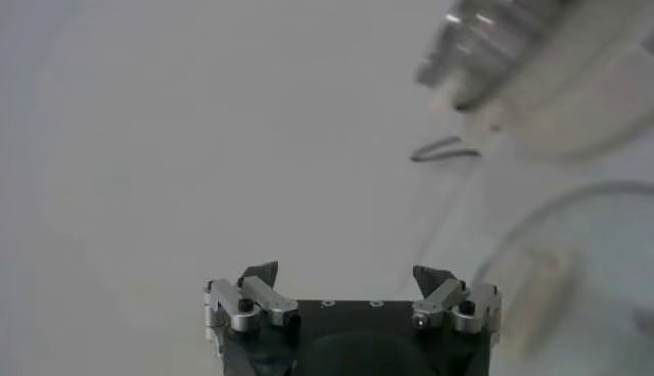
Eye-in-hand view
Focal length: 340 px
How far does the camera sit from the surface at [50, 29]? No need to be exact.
66 centimetres

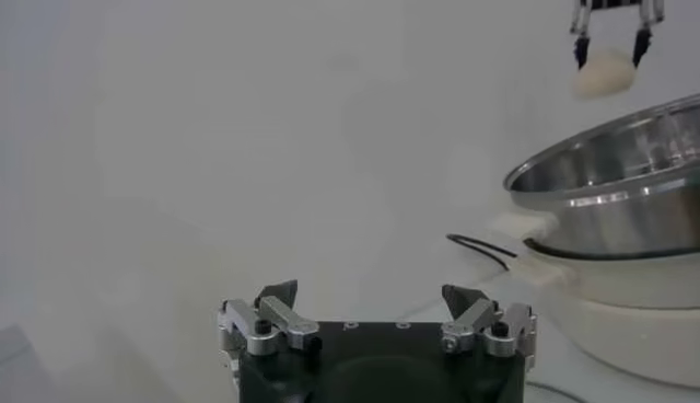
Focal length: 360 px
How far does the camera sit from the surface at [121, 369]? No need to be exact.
63 centimetres

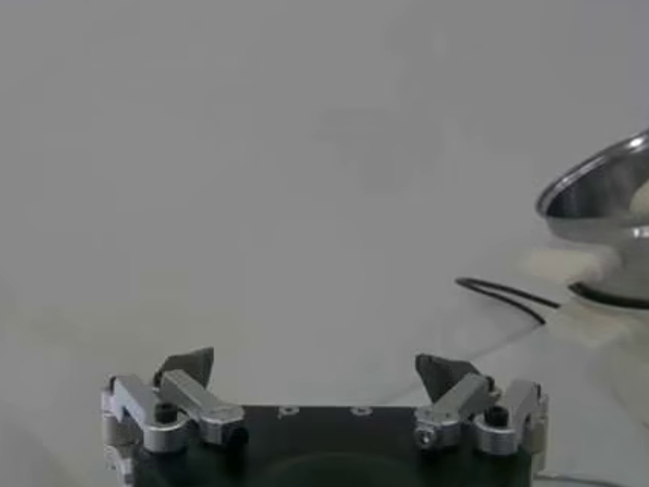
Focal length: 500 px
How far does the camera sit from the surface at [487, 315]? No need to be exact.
73 centimetres

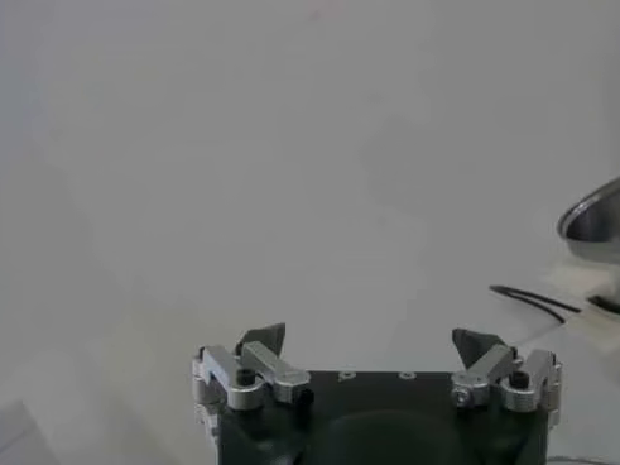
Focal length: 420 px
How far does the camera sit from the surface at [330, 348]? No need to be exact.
67 centimetres

